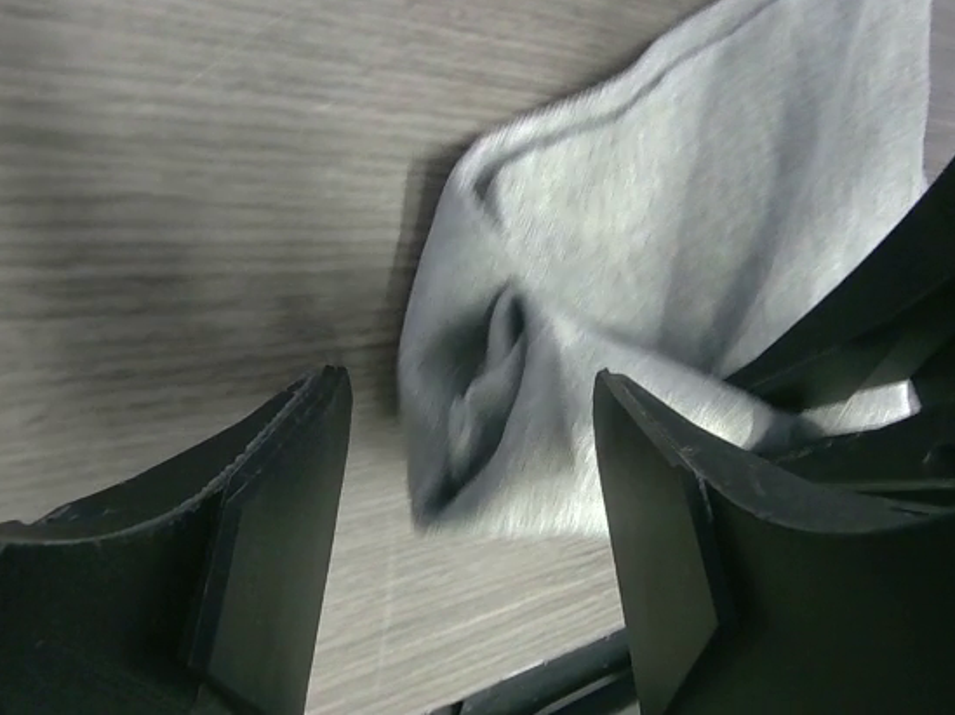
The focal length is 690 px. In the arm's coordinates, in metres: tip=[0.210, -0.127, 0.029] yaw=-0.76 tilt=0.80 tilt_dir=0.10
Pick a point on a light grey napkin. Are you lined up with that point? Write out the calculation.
Light grey napkin: pixel (651, 223)
Spot straight below the gripper: (431, 360)
Error right in the picture ≈ 0.074 m
Error up in the picture ≈ 0.025 m
Picture right, in the arm's axes = (cos(yaw), sin(yaw)) = (cos(-0.76), sin(-0.76)) = (0.725, -0.689)
Picture up, in the arm's axes = (-sin(yaw), cos(yaw)) = (0.689, 0.725)
Move = error right * picture right + error up * picture up = 0.074 * (0.725, -0.689) + 0.025 * (0.689, 0.725) = (0.071, -0.033) m
Target = tip + move = (0.210, -0.127) + (0.071, -0.033) = (0.281, -0.160) m
Distance to move = sqrt(0.071^2 + (-0.033)^2) = 0.078 m
Lined up (within 0.02 m)? 0.078 >= 0.02, so no
